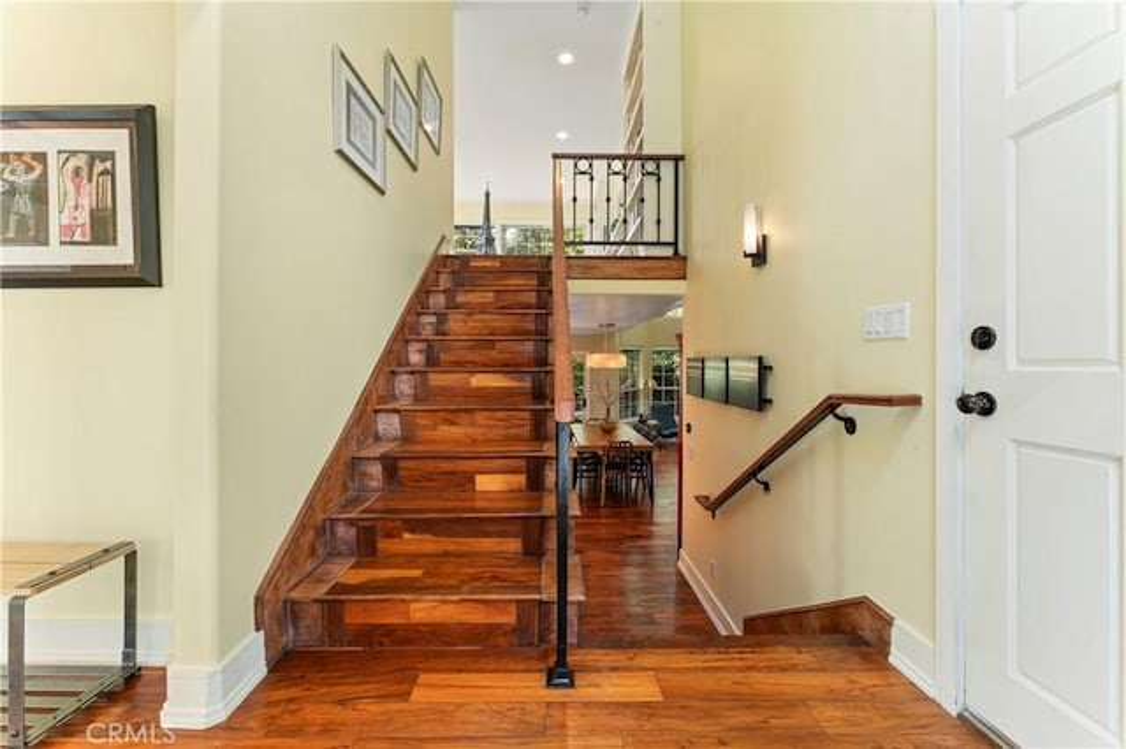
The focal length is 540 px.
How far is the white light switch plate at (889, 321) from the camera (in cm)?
170.9
